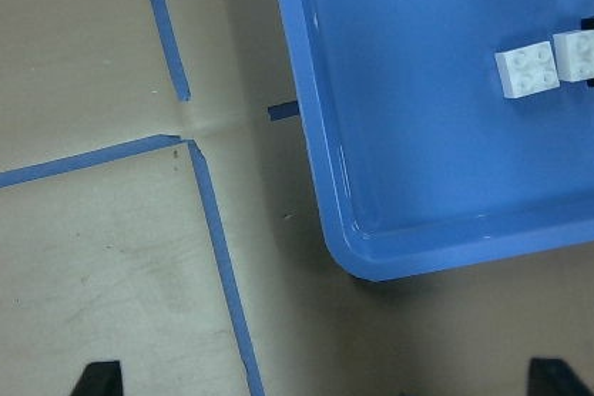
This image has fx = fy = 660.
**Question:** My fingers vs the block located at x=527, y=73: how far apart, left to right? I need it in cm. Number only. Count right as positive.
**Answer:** 15

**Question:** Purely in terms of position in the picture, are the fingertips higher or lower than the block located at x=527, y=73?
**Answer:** Lower

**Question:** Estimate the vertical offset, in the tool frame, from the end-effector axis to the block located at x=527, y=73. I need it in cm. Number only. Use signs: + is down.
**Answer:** -6

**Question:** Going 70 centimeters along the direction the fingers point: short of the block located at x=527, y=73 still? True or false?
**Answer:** False

